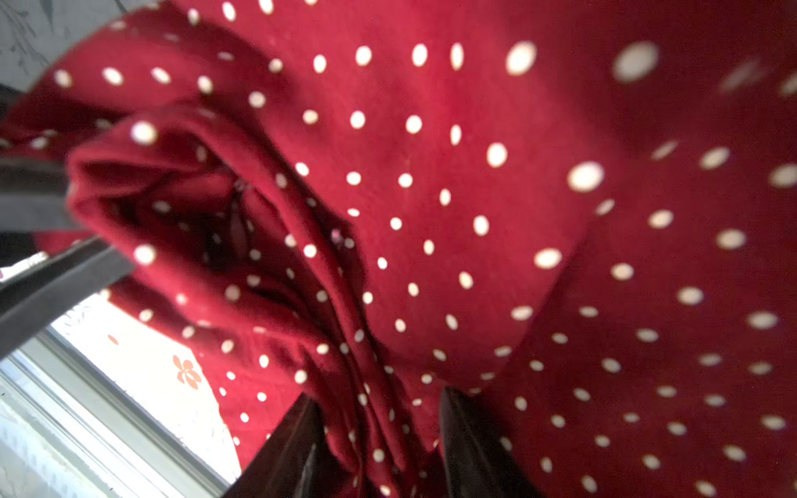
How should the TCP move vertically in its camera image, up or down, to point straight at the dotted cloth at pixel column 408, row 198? up
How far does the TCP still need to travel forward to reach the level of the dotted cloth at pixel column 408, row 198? about 0.8 cm
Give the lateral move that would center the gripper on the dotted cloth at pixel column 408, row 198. right: 0.4 cm
